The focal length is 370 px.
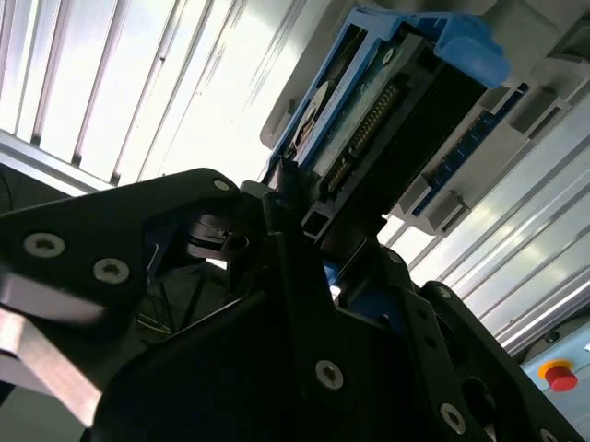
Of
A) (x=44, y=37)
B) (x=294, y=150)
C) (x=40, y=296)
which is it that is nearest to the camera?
(x=40, y=296)

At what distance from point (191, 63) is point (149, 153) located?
9.7 cm

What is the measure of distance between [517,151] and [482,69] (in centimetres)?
28.2

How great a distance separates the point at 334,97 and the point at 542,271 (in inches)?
14.83

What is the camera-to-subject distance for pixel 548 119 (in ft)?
0.961

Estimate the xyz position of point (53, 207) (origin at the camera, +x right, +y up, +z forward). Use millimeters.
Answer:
(-49, 2, 74)

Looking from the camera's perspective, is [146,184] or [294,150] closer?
[146,184]

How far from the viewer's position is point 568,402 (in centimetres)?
45.9

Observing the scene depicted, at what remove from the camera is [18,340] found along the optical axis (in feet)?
0.213

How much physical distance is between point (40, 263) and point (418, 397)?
7.4 cm

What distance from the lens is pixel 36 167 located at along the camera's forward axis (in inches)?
14.37

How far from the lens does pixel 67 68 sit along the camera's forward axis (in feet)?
1.038

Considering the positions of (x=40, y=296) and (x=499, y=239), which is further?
(x=499, y=239)

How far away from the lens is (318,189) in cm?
12.4

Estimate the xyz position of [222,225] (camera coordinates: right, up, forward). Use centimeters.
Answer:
(-2.0, -0.2, 10.6)

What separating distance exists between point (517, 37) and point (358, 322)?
15.1 centimetres

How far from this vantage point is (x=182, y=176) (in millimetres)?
104

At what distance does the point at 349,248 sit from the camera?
0.415 ft

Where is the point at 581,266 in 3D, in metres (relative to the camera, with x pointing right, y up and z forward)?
(0.317, -0.052, 0.398)

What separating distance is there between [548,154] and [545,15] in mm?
122

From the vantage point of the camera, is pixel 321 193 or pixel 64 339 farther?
pixel 321 193

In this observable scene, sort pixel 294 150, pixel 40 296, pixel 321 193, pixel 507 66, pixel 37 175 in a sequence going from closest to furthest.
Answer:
pixel 40 296
pixel 507 66
pixel 321 193
pixel 294 150
pixel 37 175

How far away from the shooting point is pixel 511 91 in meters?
0.281
